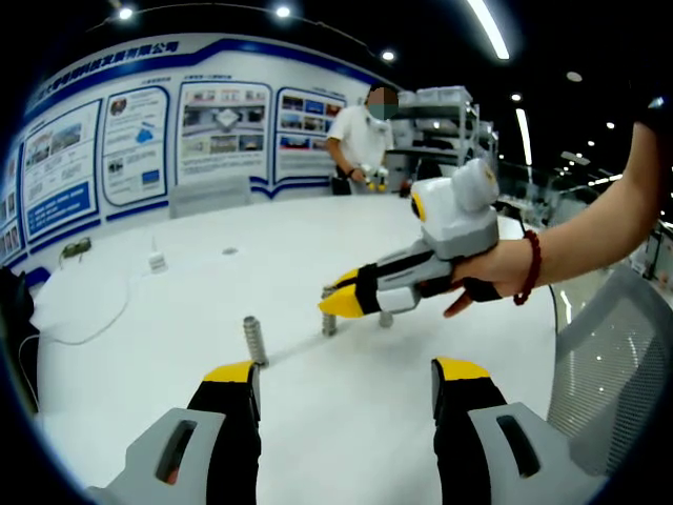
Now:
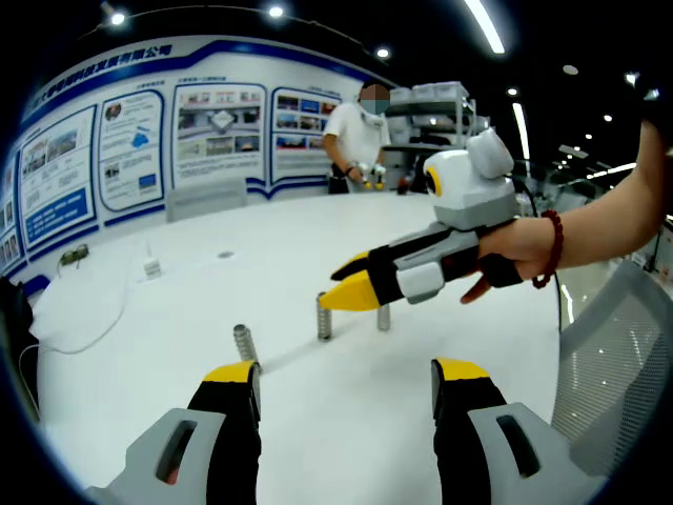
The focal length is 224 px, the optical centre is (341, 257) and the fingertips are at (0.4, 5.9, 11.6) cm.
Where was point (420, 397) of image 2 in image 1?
[420, 392]
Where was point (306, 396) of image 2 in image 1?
[309, 389]
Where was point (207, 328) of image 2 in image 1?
[210, 325]
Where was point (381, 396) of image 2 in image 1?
[382, 390]
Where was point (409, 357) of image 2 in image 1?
[409, 354]
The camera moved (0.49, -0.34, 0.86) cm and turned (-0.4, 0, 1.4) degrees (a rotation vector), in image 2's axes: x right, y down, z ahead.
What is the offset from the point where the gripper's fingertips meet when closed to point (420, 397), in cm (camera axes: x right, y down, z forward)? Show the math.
In image 1: (420, 392)
Lens distortion: too large to triangulate
Depth by eye ≈ 16.3 cm
Right of the camera ≈ 7.1 cm
Down from the camera ≈ 12.5 cm
Offset = (right, down, depth) − fingertips = (7.1, 12.5, 16.3) − (0.4, 5.9, 11.6) = (6.7, 6.6, 4.7) cm
Is that point where the fingertips would close? no
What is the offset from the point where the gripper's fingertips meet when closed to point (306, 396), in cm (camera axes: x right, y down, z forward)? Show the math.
In image 1: (309, 389)
Lens distortion: too large to triangulate
Depth by eye ≈ 16.7 cm
Right of the camera ≈ -3.0 cm
Down from the camera ≈ 12.1 cm
Offset = (right, down, depth) − fingertips = (-3.0, 12.1, 16.7) − (0.4, 5.9, 11.6) = (-3.4, 6.2, 5.1) cm
Is that point where the fingertips would close? no
